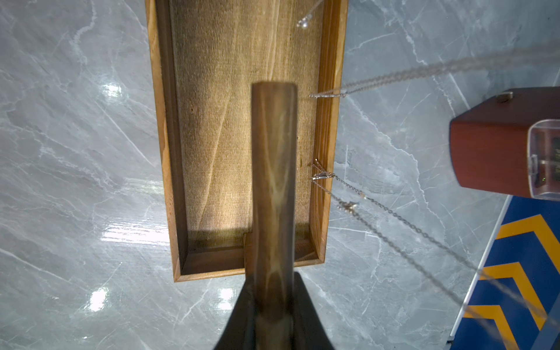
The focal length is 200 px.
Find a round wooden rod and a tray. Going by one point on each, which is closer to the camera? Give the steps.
Round wooden rod: at (273, 96), depth ≈ 6.2 cm
Tray: at (222, 45), depth ≈ 17.8 cm
Depths: 6.2 < 17.8
Closer to the camera: round wooden rod
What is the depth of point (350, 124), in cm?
22.0
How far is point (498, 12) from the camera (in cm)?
22.4
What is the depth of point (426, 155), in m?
0.25
